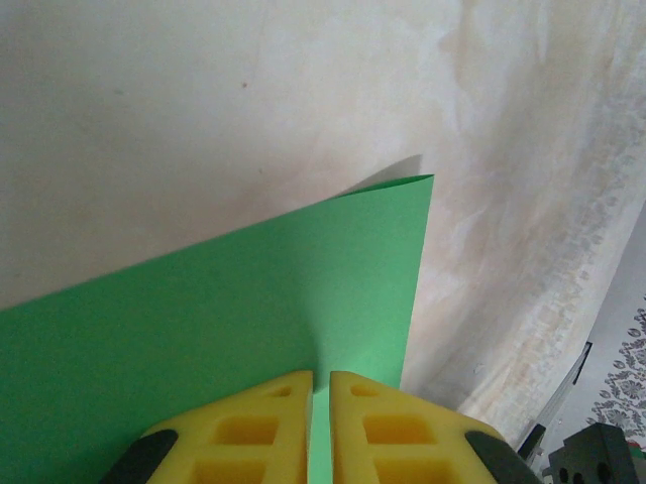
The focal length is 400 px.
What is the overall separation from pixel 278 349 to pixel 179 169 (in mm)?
43

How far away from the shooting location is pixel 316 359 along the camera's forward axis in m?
0.092

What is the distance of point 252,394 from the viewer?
3.05 inches

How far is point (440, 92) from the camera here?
9.1 centimetres

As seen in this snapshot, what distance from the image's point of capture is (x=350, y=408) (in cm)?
7.1

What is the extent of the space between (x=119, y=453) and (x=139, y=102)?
53 mm

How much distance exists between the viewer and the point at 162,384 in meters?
0.063

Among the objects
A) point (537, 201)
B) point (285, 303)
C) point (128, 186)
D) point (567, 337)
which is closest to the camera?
point (128, 186)

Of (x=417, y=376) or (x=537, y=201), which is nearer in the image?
(x=417, y=376)

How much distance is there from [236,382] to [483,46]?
3.84 inches

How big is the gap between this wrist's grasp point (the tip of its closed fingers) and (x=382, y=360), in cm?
2.9

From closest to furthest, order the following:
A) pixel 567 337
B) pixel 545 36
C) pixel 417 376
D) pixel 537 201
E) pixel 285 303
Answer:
1. pixel 285 303
2. pixel 545 36
3. pixel 417 376
4. pixel 537 201
5. pixel 567 337

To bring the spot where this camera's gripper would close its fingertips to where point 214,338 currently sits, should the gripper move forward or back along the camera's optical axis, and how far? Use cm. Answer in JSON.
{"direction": "back", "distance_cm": 2.6}

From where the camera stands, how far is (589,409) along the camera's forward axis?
64.0 centimetres

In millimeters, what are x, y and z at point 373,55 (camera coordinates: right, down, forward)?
(11, -35, 72)

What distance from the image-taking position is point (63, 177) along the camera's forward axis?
0.147 ft

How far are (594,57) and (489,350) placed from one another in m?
0.138

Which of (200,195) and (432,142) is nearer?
(200,195)

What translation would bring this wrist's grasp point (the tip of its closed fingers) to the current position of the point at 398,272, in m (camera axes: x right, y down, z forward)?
(0.020, -0.027, 0.010)

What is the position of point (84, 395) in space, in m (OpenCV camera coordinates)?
(-0.032, 0.021, 0.055)

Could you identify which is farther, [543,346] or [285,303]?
[543,346]

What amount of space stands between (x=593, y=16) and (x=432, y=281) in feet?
0.384

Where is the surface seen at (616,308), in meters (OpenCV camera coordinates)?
(0.443, 0.093, 0.580)

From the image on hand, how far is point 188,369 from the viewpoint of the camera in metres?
0.066

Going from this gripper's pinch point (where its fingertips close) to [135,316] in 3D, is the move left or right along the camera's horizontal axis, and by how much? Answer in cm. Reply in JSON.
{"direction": "left", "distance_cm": 2.6}

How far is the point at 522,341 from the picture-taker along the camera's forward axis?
0.250 m

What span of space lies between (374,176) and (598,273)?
41.8 cm
